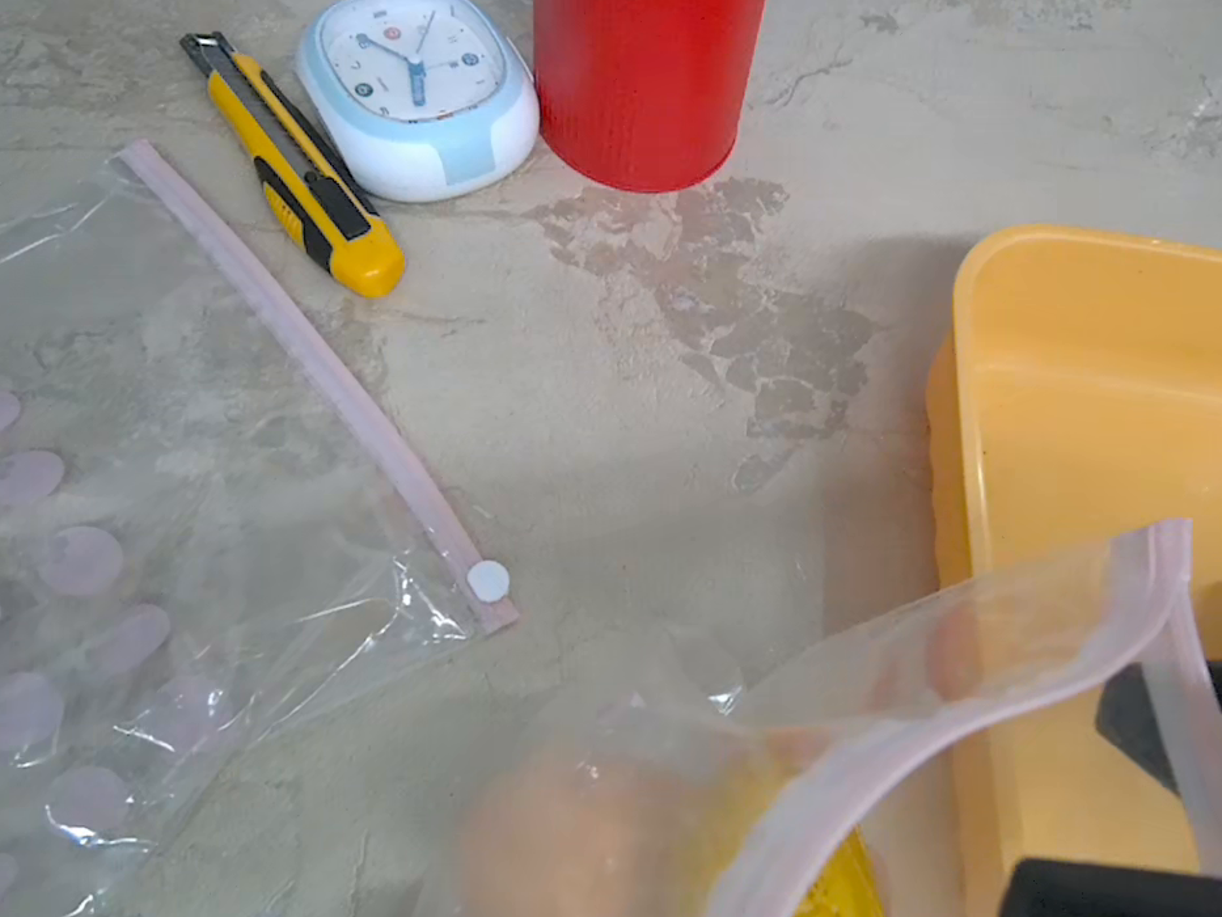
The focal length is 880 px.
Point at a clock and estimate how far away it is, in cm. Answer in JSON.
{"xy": [418, 83], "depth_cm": 40.1}
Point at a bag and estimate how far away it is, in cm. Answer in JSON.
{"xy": [17, 525], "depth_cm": 32.2}
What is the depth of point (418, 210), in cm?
41.2
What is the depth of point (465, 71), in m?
0.408
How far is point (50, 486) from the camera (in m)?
0.330
